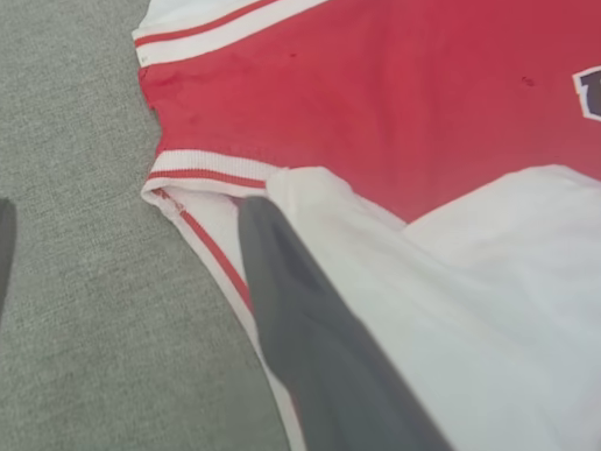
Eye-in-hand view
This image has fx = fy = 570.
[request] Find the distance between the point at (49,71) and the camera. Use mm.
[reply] Somewhere near 244 mm.
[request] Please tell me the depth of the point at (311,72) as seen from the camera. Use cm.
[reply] Around 23.4 cm.
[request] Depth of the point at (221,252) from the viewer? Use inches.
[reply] 8.1 in or so.
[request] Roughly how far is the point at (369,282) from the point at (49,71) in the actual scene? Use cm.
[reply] Best guess: 17.2 cm.
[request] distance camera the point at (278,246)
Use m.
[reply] The depth is 0.091 m.
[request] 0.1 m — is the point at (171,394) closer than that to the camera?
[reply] no
